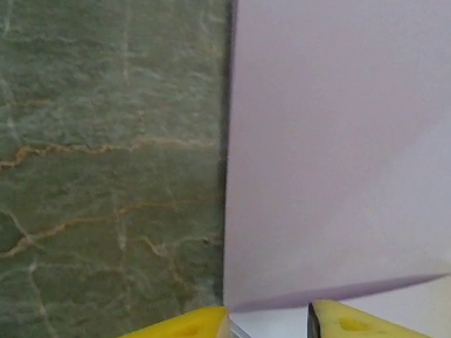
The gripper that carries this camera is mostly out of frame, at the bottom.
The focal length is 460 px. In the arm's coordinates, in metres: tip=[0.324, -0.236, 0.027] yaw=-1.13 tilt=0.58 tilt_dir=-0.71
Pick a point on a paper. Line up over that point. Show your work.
Paper: pixel (390, 0)
Going straight down, the gripper lands at: (237, 296)
Error right in the picture ≈ 0.042 m
Error up in the picture ≈ 0.065 m
Picture right, in the arm's axes = (cos(yaw), sin(yaw)) = (cos(-1.13), sin(-1.13)) = (0.427, -0.904)
Picture up, in the arm's axes = (-sin(yaw), cos(yaw)) = (0.904, 0.427)
Move = error right * picture right + error up * picture up = 0.042 * (0.427, -0.904) + 0.065 * (0.904, 0.427) = (0.077, -0.010) m
Target = tip + move = (0.324, -0.236) + (0.077, -0.010) = (0.401, -0.246) m
Length of the move = sqrt(0.077^2 + (-0.010)^2) = 0.078 m
Lined up before the move (within 0.02 m)? 0.078 >= 0.02, so no
